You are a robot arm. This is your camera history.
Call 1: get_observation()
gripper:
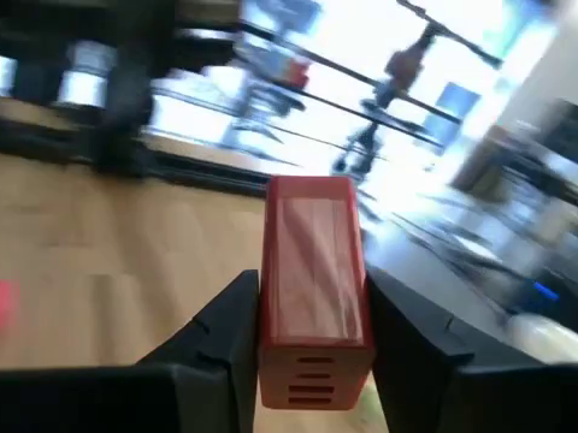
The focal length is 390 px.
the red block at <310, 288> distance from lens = 9.6 cm
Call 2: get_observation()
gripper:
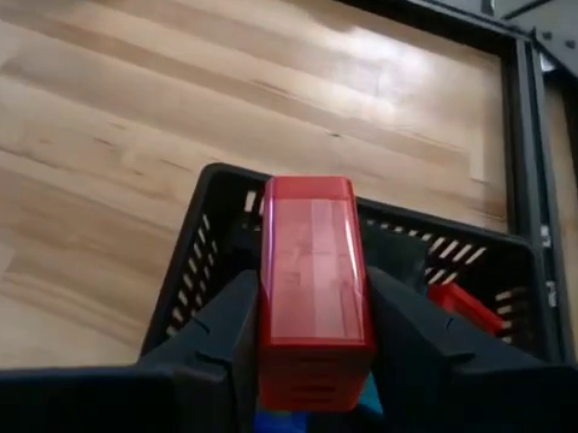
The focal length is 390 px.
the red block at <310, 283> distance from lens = 9.4 cm
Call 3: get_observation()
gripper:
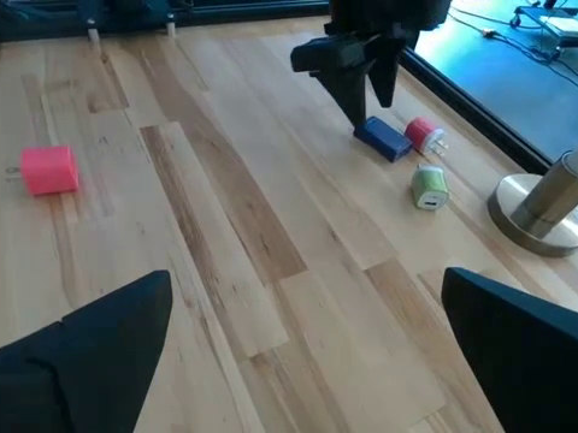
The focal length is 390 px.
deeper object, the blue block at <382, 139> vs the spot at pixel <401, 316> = the blue block at <382, 139>
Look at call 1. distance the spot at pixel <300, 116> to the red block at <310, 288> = 355.5 cm
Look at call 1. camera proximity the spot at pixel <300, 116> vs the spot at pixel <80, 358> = the spot at pixel <80, 358>
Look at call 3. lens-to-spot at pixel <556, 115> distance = 231.3 cm
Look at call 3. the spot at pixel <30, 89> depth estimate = 43.7 cm
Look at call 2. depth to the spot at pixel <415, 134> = 27.2 cm
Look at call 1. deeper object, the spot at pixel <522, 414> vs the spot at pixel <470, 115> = the spot at pixel <470, 115>
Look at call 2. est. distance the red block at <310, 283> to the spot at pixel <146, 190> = 14.9 cm
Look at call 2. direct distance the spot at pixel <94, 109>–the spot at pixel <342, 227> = 19.4 cm
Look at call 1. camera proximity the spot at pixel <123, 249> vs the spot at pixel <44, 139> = the spot at pixel <123, 249>
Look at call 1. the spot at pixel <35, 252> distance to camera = 39.8 cm
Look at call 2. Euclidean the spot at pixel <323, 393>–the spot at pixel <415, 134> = 21.6 cm
